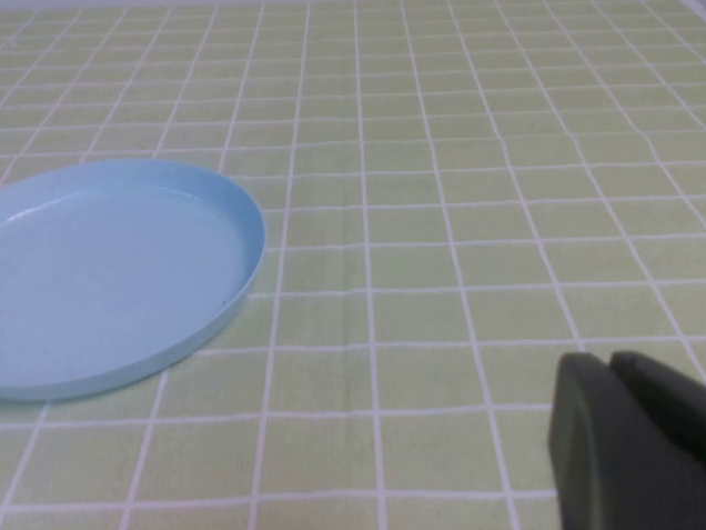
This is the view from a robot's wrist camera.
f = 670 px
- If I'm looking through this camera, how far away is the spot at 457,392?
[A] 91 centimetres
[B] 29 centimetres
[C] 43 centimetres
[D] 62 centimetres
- B
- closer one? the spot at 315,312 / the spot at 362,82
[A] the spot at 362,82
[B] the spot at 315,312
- B
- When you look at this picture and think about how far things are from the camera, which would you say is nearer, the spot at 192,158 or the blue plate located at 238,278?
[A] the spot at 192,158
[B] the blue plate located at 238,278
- B
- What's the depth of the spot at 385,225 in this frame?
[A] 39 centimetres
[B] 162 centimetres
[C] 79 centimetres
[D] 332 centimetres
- A
